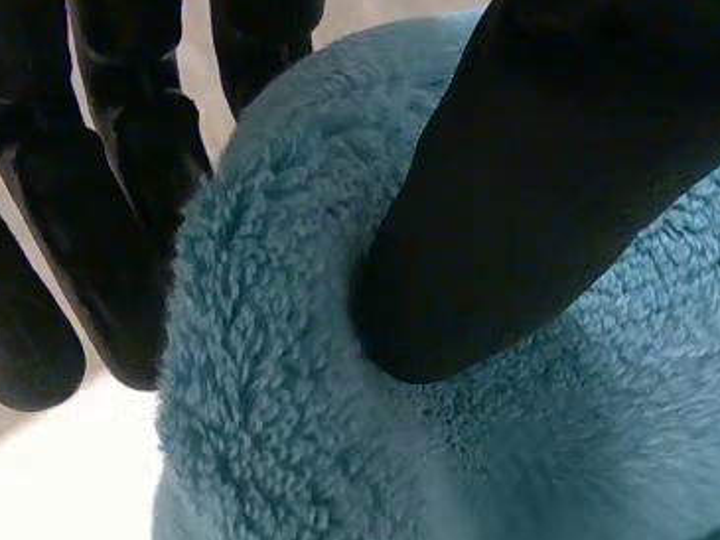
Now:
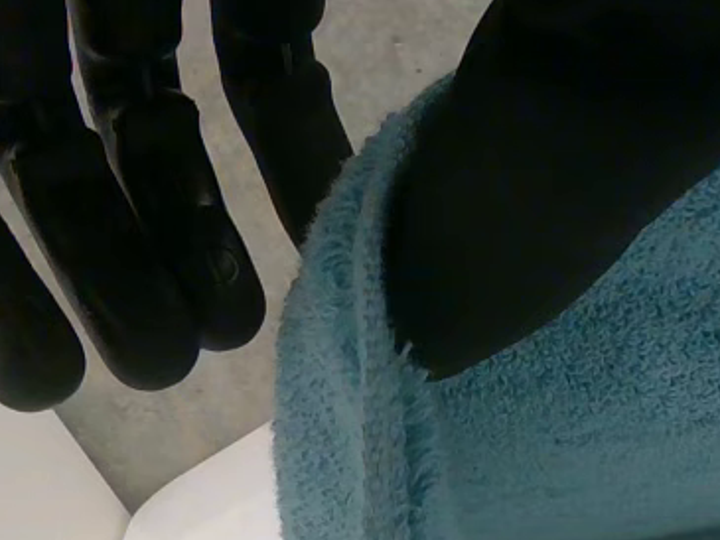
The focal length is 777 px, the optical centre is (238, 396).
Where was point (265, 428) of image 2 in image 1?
out of view
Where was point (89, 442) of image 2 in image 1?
out of view
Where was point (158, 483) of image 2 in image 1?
out of view
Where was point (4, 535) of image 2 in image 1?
out of view
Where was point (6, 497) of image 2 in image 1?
out of view
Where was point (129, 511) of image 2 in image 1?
out of view
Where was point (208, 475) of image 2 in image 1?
out of view
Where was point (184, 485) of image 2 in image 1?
out of view
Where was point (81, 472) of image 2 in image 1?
out of view
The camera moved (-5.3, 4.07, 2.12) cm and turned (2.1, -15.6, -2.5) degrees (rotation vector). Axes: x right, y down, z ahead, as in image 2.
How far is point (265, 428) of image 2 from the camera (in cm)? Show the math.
In image 1: out of view, so can't triangulate
Estimated depth ~ 68.0 cm
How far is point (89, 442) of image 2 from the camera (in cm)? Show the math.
In image 1: out of view, so can't triangulate
Estimated depth ~ 70.3 cm
